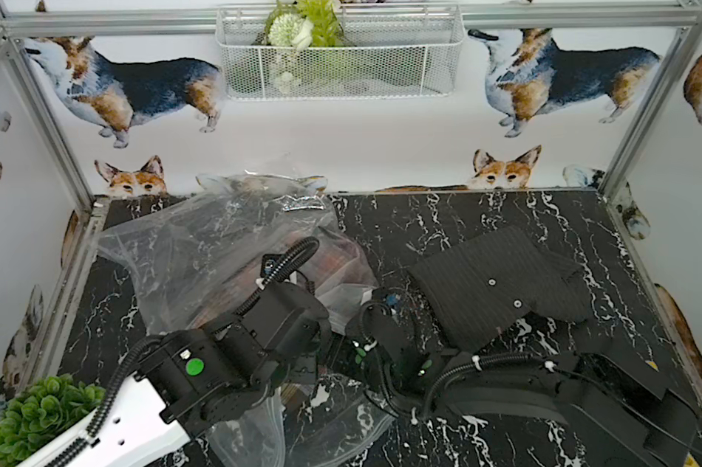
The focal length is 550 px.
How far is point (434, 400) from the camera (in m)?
0.66
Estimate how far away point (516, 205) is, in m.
1.23
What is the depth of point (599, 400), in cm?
49.2
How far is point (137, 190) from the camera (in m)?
1.26
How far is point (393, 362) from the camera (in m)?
0.71
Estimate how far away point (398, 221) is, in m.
1.20
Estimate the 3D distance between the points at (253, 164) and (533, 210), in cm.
62.7
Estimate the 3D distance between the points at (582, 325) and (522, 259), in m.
0.16
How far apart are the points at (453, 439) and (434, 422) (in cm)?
3.8
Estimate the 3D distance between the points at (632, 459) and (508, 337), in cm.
54.0
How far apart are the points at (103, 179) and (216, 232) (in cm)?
30.0
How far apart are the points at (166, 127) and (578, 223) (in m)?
0.90
